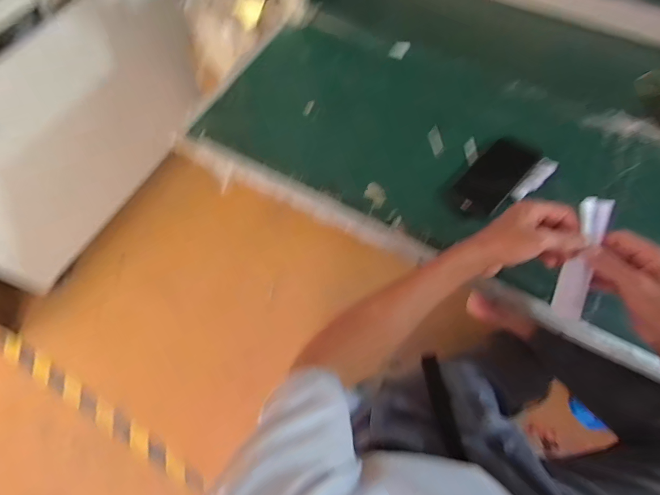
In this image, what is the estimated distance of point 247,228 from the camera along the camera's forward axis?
3.995 feet

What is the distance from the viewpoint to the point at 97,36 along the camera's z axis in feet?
3.315

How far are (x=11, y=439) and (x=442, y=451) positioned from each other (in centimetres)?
121.1

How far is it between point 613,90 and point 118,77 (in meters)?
1.338

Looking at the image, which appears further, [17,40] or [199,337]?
[199,337]

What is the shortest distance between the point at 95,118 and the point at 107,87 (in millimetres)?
99

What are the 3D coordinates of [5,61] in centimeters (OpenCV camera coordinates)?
(-75.3, -43.2, 85.2)

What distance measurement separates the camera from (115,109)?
110.0cm

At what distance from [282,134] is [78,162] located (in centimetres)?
68.3

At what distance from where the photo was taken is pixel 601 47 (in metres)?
0.837

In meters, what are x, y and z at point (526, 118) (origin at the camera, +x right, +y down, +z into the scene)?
(0.363, -0.240, 0.677)

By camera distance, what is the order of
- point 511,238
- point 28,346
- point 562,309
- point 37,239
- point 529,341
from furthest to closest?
1. point 28,346
2. point 37,239
3. point 529,341
4. point 562,309
5. point 511,238

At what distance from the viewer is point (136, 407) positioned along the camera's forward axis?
42.79 inches

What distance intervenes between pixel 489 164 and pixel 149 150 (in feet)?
3.478

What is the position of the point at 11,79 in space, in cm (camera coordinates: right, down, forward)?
(-75.3, -39.8, 86.7)

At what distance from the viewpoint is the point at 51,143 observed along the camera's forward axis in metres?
0.965

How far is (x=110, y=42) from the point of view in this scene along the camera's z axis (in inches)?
40.94

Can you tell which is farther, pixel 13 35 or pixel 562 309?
pixel 13 35

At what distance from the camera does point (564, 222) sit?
0.423 metres

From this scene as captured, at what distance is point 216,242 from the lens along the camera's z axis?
4.027ft

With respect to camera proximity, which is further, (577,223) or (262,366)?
(262,366)

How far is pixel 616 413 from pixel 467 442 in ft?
0.902

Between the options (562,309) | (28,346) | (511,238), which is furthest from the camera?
(28,346)
